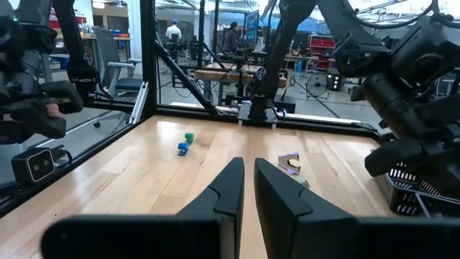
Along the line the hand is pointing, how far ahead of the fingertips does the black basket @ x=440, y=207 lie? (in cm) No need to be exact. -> That'd be 18 centimetres.
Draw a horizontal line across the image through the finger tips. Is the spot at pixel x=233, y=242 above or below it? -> In the image, the spot at pixel x=233, y=242 is below the finger tips.
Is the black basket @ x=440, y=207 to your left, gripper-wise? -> No.
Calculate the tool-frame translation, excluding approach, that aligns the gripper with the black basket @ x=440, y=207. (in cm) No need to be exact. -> It's 30 centimetres right and 17 centimetres down in the gripper's frame.
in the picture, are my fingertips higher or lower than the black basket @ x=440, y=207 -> The fingertips are higher in the picture.
